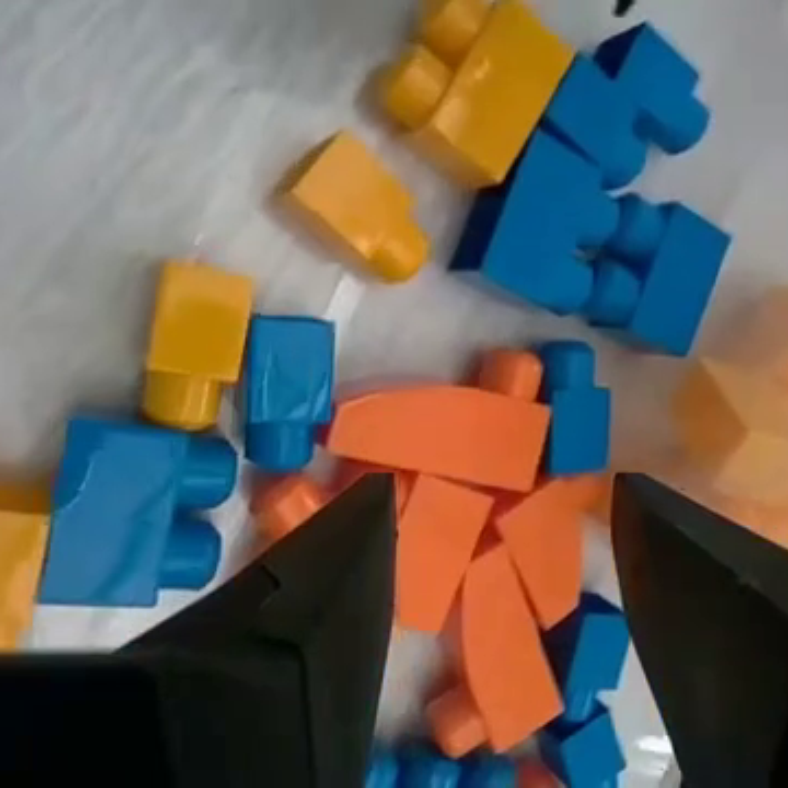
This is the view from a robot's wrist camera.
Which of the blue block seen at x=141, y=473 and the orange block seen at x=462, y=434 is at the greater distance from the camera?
the orange block
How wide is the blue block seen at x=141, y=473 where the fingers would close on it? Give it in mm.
56 mm
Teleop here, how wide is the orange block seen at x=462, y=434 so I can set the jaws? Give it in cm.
3.5 cm
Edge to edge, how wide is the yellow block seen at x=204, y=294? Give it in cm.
3.0 cm
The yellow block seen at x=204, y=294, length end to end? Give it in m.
0.058 m
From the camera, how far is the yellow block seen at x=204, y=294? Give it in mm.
244 mm
